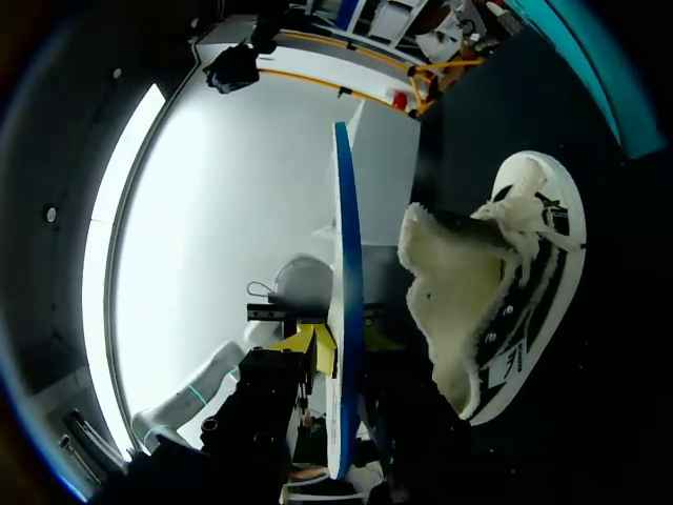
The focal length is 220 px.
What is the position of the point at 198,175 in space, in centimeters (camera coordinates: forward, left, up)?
(143.0, 110.3, 59.0)

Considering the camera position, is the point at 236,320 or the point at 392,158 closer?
the point at 392,158

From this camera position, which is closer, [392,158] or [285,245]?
[392,158]

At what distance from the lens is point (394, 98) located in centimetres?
180.4

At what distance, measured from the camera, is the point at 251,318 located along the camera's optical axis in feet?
0.634

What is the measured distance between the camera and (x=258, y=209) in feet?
5.047

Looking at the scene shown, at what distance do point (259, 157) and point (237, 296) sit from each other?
1.065 metres

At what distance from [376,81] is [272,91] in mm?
1004

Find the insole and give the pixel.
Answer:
[346, 264]

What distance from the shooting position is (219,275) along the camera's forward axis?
145.8cm

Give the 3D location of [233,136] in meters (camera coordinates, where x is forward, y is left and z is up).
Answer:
(1.497, 0.848, 0.927)

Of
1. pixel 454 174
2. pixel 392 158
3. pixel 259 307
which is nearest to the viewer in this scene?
pixel 259 307

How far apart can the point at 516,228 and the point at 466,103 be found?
0.307 metres

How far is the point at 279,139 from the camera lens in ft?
5.176

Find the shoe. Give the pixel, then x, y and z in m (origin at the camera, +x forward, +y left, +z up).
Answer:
(506, 294), at (0.098, -0.095, -0.025)

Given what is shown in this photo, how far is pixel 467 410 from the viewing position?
0.114m

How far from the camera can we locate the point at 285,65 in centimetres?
158.7

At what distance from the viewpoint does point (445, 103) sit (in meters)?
0.331

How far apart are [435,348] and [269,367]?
0.475 ft
